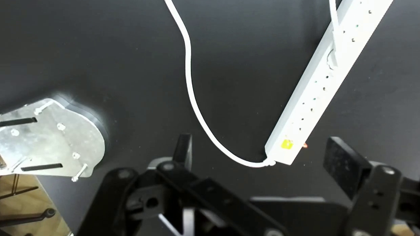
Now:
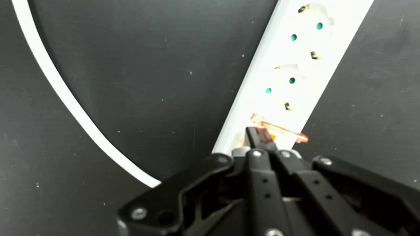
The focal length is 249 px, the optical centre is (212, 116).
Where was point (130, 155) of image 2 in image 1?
[227, 147]
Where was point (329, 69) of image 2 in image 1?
[319, 114]
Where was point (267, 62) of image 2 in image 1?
[292, 112]
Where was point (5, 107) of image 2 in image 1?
[174, 128]
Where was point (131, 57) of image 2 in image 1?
[231, 107]
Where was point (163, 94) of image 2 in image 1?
[244, 121]
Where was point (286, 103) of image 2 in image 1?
[300, 127]
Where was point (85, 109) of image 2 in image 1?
[209, 128]
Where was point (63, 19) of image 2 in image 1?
[204, 93]
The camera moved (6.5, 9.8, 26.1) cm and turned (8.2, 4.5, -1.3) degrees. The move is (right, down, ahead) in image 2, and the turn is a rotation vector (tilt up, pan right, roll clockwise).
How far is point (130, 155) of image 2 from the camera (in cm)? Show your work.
In image 1: (227, 147)
Lens distortion: small
Corrected for the turn = (227, 147) rotated by (-8.2, -4.5, 1.3) degrees = (206, 184)
Disparity in x = 206 - 130 = 76 px
Pixels from centre = 206 - 212 = -6 px
Depth = (focal length × move right - pixels from centre × move ahead) / disparity = (249 × 6.5 - (-6) × 26.1) / 76 = (1618.5 - (-156.6)) / 76 = 1775.1 / 76 = 23.4 cm
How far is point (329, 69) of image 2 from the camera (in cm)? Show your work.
In image 1: (319, 114)
Lens distortion: small
Corrected for the turn = (319, 114) rotated by (-8.2, -4.5, 1.3) degrees = (297, 152)
Disparity in y = 152 - 69 = 83 px
Pixels from centre = 152 - 116 = 36 px
Depth = (focal length × move down - pixels from centre × move ahead) / disparity = (249 × 9.8 - 36 × 26.1) / 83 = (2440.2 - 939.6) / 83 = 1500.6 / 83 = 18.1 cm
